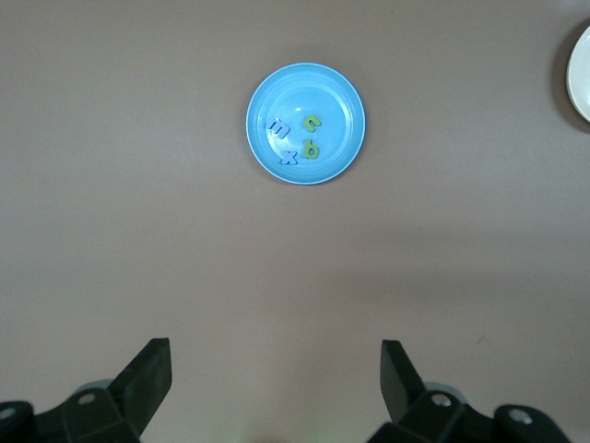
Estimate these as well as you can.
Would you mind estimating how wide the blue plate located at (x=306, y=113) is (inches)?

7.8 inches

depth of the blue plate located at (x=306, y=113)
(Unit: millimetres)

614 millimetres

